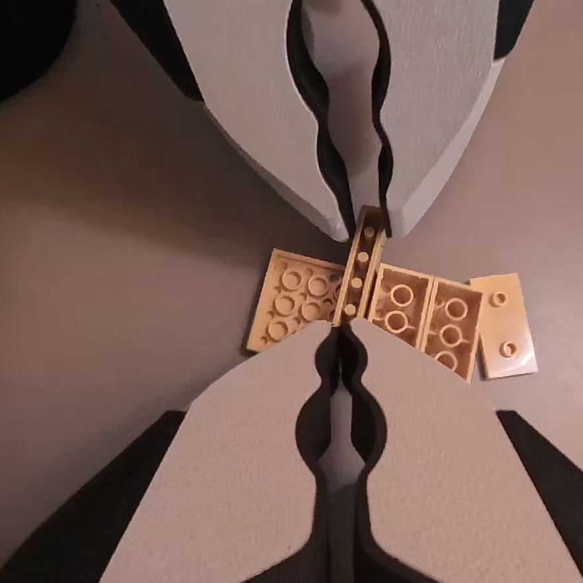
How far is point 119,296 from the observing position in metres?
0.167

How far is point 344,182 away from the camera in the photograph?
0.470ft

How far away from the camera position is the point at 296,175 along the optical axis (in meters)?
0.135

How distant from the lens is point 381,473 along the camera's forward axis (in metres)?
0.078

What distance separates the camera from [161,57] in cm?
11.9

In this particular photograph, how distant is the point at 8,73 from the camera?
18.2 cm

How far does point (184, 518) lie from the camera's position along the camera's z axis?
0.073 m

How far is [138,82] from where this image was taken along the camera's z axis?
189 millimetres
